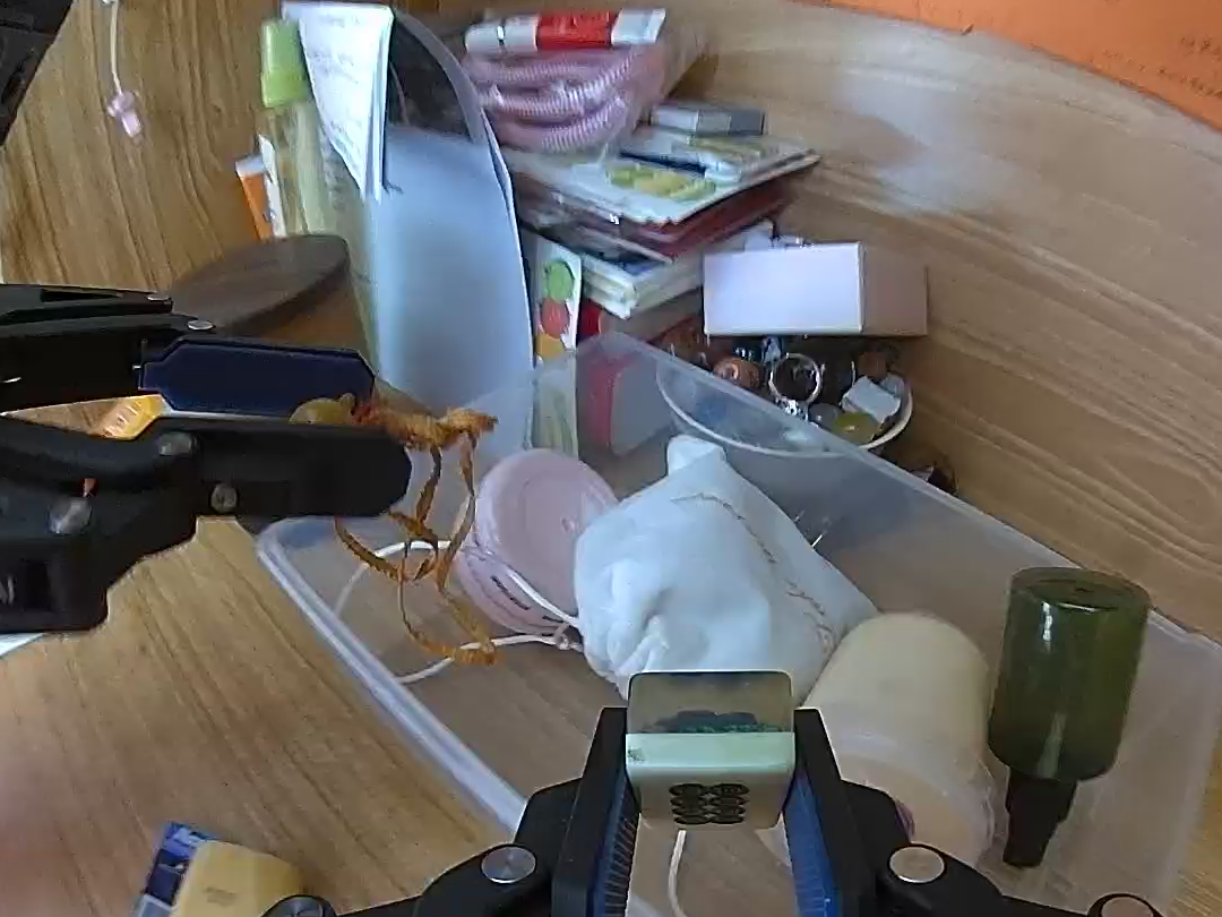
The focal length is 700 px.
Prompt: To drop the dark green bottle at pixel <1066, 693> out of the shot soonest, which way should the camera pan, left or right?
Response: left

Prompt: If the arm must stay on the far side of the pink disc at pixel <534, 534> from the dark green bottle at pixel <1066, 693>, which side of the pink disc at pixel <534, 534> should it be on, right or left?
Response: left

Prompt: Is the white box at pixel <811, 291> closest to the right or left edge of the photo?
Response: right

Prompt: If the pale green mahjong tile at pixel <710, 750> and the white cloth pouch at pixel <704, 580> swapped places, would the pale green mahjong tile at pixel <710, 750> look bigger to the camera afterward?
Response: no

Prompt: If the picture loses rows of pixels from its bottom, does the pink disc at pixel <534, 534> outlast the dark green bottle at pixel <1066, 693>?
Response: yes

